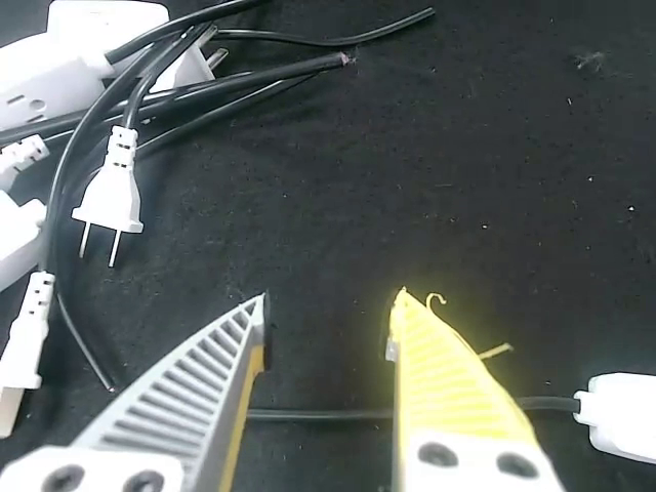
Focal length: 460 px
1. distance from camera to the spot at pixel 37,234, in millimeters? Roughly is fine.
174
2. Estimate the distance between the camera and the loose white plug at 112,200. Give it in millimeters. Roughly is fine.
177
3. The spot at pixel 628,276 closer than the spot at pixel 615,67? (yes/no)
yes
